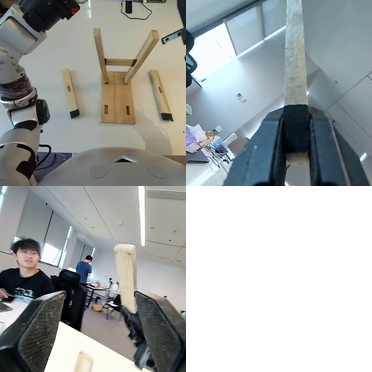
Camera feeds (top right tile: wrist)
1. Please report the distance between the lens and the thin wooden bar at pixel (294, 46). Measure in mm. Number only.
107
2. The surface at (299, 44) — depth in mm? Number only.
107
3. Please give distance of the surface at (362, 12) from the thin wooden bar at pixel (294, 46). Measure in mm. Number only.
2023
4. distance camera the surface at (212, 161)
Measure in mm. Number only.
1196
5. How much extra depth does the surface at (298, 53) have over the surface at (285, 119) in mm? Number only.
23
6. Tell me the distance between the camera and the surface at (287, 104). Measure in mm. Number only.
86
7. Not the pixel distance, the real one: how far is the surface at (370, 47) from the surface at (285, 119) in mm? Number only.
2101
8. What's the distance to the surface at (362, 12) from the camera position in mm? Number only.
1697
